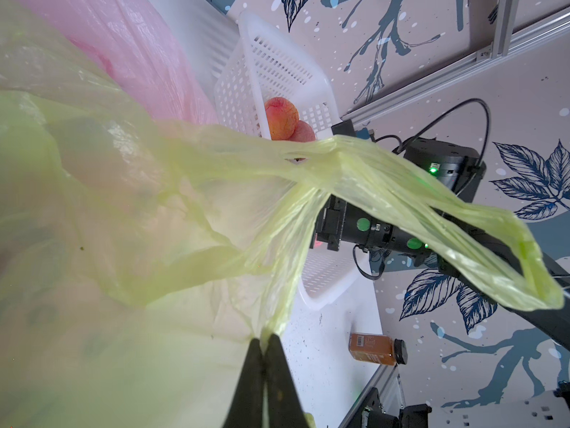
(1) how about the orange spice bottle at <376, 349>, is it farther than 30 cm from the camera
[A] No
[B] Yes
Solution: B
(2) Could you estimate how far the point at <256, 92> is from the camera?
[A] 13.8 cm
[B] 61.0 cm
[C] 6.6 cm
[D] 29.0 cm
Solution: D
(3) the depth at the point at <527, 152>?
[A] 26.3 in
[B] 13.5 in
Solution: A
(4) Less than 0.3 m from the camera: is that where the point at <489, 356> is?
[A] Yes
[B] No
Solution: B
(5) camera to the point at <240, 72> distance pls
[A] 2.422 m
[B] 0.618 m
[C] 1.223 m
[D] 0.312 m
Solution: D
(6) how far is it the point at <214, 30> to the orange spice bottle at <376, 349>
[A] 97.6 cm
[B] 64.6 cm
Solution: B
